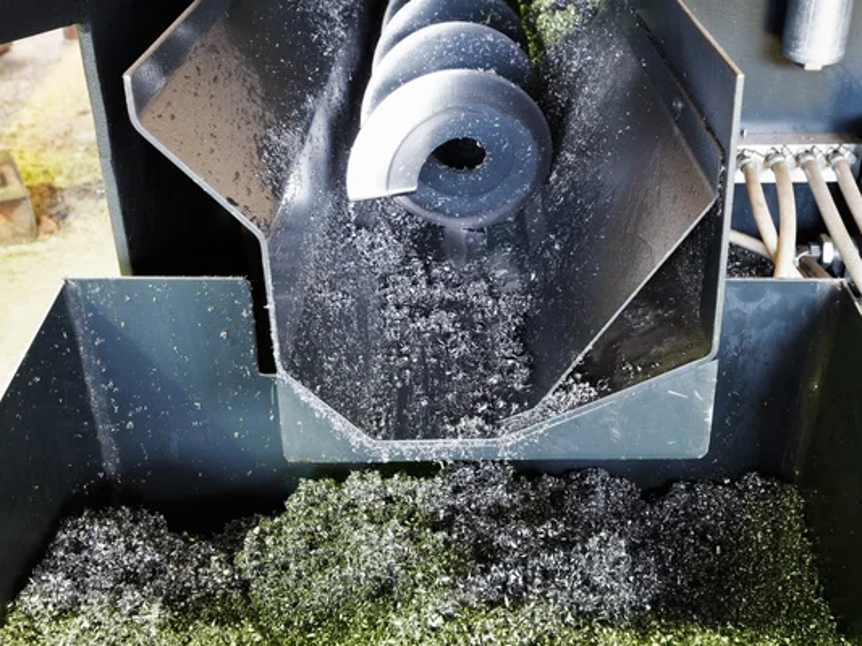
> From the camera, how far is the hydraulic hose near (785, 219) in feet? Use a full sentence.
By my estimate, the hydraulic hose near (785, 219) is 4.4ft from the camera.
